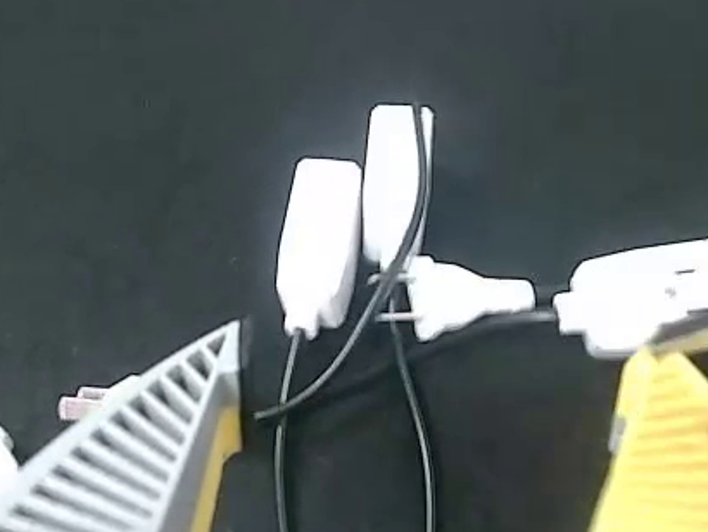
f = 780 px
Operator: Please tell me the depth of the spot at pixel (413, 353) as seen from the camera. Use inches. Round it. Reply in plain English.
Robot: The spot at pixel (413, 353) lies at roughly 10 inches from the camera.
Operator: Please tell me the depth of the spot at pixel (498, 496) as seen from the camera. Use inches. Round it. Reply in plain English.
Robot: The spot at pixel (498, 496) lies at roughly 9 inches from the camera.
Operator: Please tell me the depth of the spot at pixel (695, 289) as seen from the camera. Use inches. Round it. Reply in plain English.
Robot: The spot at pixel (695, 289) lies at roughly 10 inches from the camera.
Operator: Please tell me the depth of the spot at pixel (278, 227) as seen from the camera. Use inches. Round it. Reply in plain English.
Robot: The spot at pixel (278, 227) lies at roughly 11 inches from the camera.
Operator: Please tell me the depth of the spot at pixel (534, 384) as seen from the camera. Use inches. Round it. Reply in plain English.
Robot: The spot at pixel (534, 384) lies at roughly 10 inches from the camera.
